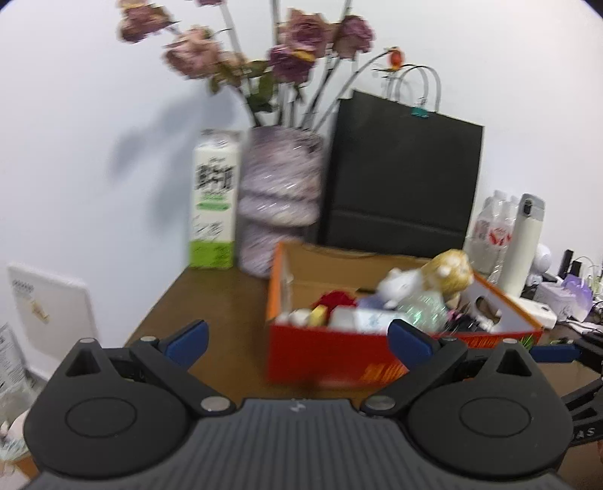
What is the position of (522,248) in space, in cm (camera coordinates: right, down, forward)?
(44.5, -0.8, 43.1)

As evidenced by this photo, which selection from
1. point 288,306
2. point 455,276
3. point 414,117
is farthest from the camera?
point 414,117

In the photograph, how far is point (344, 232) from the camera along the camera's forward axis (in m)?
0.445

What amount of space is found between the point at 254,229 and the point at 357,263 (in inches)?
6.89

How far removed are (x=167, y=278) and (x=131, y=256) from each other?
103 mm

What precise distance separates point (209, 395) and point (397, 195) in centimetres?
43.6

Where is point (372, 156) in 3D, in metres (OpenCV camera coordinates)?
(0.117, -0.152, 0.418)

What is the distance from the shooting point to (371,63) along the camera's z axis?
0.455 meters

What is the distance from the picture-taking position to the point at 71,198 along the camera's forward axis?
1.702 ft

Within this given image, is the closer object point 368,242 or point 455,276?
point 455,276

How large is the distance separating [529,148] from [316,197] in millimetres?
595

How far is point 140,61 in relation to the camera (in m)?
0.435

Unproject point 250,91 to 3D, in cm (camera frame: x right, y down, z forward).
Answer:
(-7.1, -23.4, 35.8)

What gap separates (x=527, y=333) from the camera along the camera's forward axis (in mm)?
233

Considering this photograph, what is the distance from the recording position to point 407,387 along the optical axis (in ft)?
0.217

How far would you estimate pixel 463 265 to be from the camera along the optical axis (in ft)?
0.994

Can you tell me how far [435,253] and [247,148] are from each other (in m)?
0.363

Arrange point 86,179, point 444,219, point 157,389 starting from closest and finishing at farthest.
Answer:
1. point 157,389
2. point 444,219
3. point 86,179

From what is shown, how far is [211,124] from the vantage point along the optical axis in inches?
19.38

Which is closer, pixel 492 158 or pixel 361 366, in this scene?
pixel 361 366

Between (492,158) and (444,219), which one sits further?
(492,158)

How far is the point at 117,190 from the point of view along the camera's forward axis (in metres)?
0.522

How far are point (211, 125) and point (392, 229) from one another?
39.0cm
